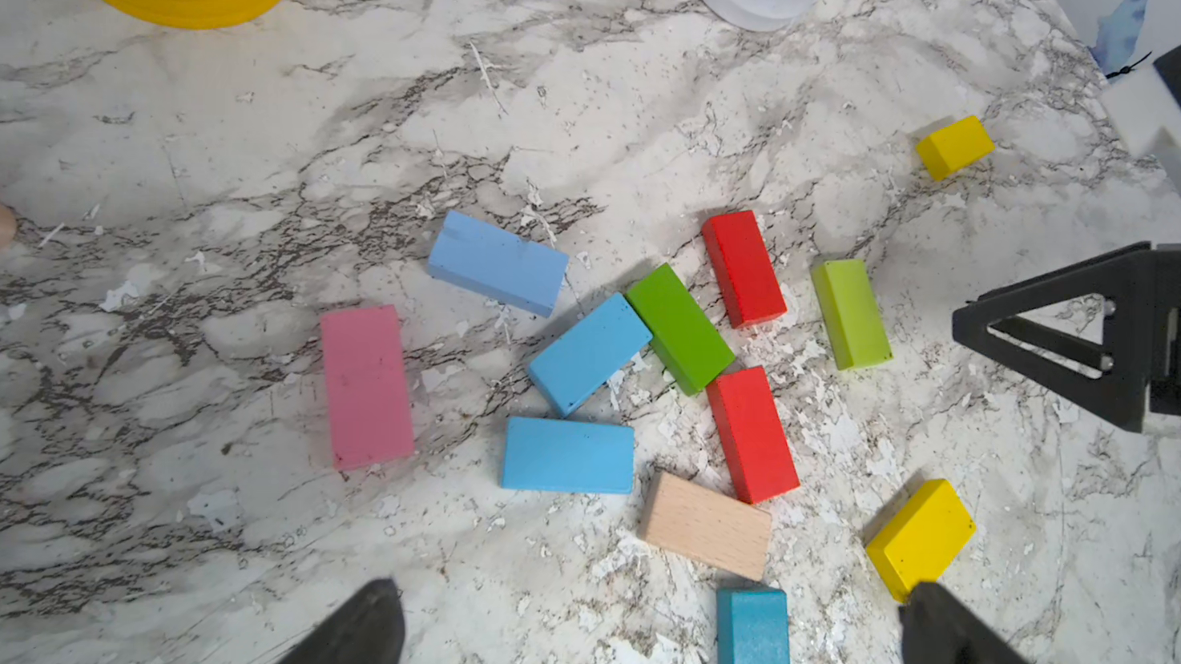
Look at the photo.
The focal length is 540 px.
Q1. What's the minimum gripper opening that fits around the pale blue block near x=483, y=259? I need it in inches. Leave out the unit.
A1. 1.2

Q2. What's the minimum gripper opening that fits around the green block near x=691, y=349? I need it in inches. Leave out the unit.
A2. 1.3

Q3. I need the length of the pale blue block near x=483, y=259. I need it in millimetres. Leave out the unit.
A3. 60

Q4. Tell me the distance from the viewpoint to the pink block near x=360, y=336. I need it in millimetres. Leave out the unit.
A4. 224

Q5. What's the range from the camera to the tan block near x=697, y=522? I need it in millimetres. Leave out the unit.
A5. 248

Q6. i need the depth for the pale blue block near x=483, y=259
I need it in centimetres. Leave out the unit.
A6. 25.3

